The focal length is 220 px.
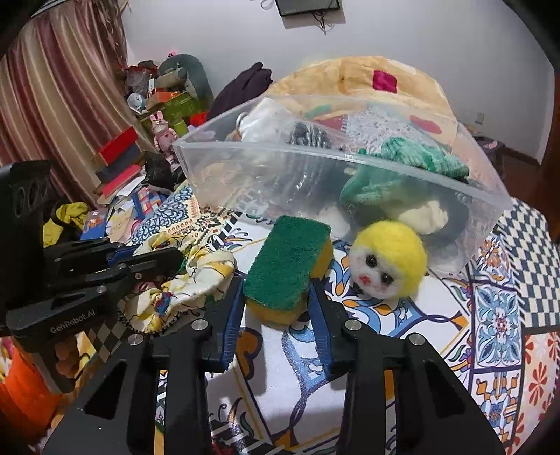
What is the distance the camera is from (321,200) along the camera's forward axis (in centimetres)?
13.9

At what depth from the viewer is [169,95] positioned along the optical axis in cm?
126.9

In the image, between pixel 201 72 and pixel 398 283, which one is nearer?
pixel 398 283

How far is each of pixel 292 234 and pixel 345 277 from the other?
48 mm

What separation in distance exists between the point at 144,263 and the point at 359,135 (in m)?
0.316

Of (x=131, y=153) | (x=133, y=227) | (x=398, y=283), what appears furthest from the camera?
(x=131, y=153)

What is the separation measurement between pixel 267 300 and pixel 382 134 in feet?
0.963

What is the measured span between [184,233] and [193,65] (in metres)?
1.787

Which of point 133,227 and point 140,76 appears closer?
point 133,227

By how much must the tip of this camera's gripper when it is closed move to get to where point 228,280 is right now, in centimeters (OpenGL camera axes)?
(-3.2, 0.5, -1.0)

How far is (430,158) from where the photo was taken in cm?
11.4

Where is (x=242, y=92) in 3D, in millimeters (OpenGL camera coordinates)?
(-128, 570, -742)

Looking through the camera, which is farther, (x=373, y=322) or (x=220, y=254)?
(x=220, y=254)

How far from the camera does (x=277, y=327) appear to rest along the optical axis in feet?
0.404

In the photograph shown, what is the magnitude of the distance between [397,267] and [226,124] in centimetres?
20.6

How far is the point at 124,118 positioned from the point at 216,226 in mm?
1863

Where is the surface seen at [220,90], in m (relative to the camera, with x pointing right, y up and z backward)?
(-0.451, 1.193, -1.499)

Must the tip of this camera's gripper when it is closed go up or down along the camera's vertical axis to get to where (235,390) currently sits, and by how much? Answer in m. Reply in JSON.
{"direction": "down", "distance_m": 0.053}

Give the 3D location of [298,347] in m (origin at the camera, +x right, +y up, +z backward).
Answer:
(0.014, -0.066, -0.112)

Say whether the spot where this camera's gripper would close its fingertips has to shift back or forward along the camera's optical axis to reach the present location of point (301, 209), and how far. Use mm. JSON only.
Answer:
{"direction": "forward", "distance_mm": 28}

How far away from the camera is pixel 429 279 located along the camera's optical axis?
121 mm

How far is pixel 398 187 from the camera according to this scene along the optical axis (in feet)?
0.331

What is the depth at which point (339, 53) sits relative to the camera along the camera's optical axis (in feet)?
3.374

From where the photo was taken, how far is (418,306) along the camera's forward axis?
0.364ft

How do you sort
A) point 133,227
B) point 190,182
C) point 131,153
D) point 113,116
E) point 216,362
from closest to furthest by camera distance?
point 216,362 < point 190,182 < point 133,227 < point 131,153 < point 113,116

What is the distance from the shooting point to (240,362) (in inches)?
4.33

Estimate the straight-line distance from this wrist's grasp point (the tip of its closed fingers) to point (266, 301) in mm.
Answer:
22
